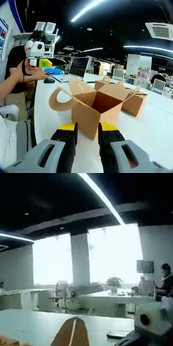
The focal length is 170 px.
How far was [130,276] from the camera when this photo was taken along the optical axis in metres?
4.401

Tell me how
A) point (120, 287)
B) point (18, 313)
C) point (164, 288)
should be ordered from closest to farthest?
1. point (18, 313)
2. point (164, 288)
3. point (120, 287)

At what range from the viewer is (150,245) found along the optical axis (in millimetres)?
4324

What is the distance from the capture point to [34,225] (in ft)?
15.737

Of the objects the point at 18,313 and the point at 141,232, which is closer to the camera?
the point at 18,313

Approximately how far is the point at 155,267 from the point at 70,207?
8.419 ft

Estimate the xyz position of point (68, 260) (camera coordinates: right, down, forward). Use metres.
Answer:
(-0.543, 0.027, 5.012)

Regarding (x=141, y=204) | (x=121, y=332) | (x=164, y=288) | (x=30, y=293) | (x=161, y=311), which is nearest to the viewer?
(x=161, y=311)

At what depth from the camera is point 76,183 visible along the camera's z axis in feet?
9.935

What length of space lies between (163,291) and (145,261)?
49.91 inches

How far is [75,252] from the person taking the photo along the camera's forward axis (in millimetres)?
4999

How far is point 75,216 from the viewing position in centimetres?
447.3

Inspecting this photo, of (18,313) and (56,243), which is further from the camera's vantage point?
(56,243)

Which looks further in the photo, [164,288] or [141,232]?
[141,232]

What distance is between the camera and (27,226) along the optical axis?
15.692ft

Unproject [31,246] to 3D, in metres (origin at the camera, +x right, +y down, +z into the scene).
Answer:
(-1.749, -0.444, 5.334)

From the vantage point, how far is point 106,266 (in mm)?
4660

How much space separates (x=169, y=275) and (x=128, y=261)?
140.2 cm

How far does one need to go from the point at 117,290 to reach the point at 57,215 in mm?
2510

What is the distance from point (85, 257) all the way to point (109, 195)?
1968 mm

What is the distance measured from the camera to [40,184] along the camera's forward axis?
2.854 metres

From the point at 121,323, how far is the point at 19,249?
523.1 cm

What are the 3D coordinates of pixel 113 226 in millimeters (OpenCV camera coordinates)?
(807, -937, 4752)
